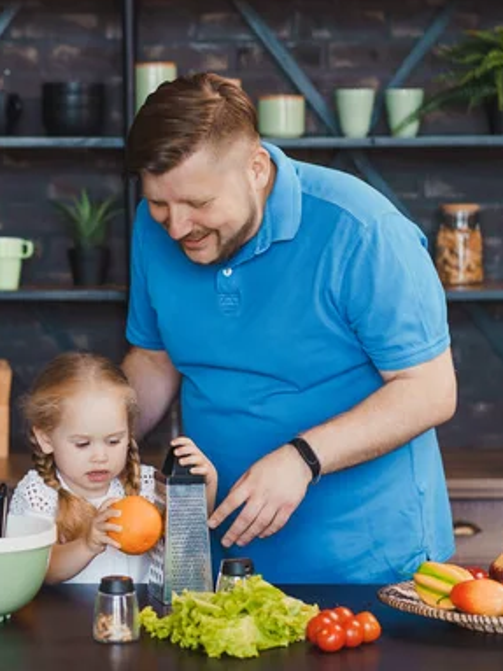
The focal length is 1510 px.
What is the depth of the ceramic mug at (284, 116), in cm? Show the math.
Endpoints: (257, 116), (305, 116)
Physical size ≈ 12.8 cm
Size in pixels = 305 - 257 = 48 px
Distance from the camera = focal length × physical size / size in pixels = 1510 × 12.8 / 48 = 402.7 cm
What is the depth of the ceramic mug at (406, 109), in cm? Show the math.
Endpoints: (404, 88), (404, 138)
Physical size ≈ 13.6 cm
Size in pixels = 138 - 88 = 50 px
Distance from the camera = focal length × physical size / size in pixels = 1510 × 13.6 / 50 = 410.7 cm
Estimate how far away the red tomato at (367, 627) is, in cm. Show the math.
Endpoints: (364, 610), (373, 642)
Physical size ≈ 4.3 cm
Size in pixels = √((373 - 364)² + (642 - 610)²) = 33 px
Distance from the camera = focal length × physical size / size in pixels = 1510 × 4.3 / 33 = 196.8 cm
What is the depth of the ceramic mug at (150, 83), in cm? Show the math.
Endpoints: (139, 62), (139, 109)
Physical size ≈ 12.5 cm
Size in pixels = 109 - 62 = 47 px
Distance from the camera = focal length × physical size / size in pixels = 1510 × 12.5 / 47 = 401.6 cm
